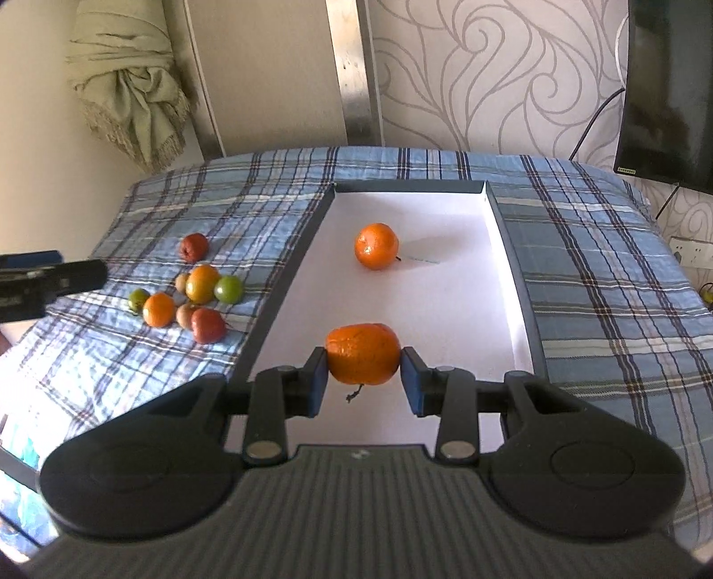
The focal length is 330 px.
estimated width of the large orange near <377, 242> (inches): 1.5
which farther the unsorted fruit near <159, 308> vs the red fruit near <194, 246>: red fruit
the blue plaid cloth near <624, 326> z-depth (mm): 207
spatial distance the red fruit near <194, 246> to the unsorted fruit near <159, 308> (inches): 3.8
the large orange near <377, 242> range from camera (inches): 10.8
